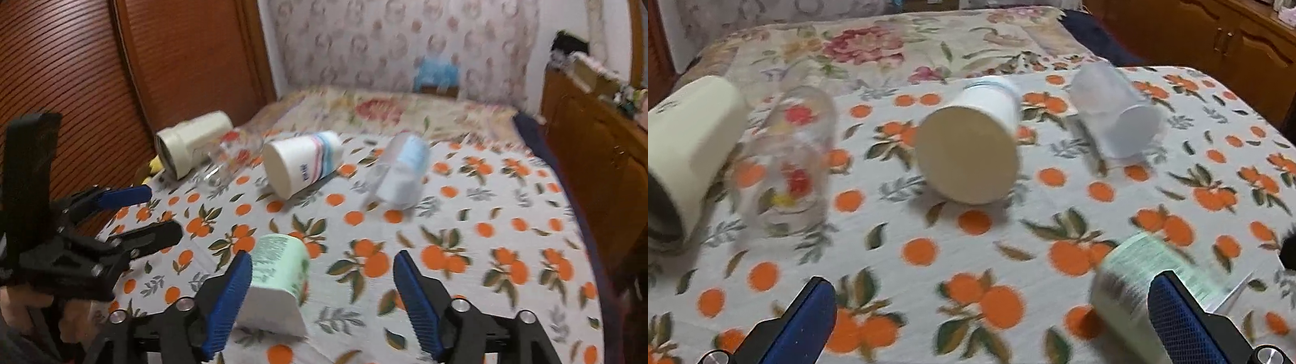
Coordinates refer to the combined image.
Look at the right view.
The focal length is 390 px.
Estimate the physical length of the translucent cup at (1114, 112) from the picture.
A: 91 mm
B: 55 mm
A
Judging from the image, how far is the wooden cabinet at (1246, 37) from the translucent cup at (1114, 112)?
A: 1332 mm
B: 2576 mm
C: 4980 mm
A
between the floral bed at (895, 44) and the translucent cup at (1114, 112) which is further from camera
A: the translucent cup
B: the floral bed
B
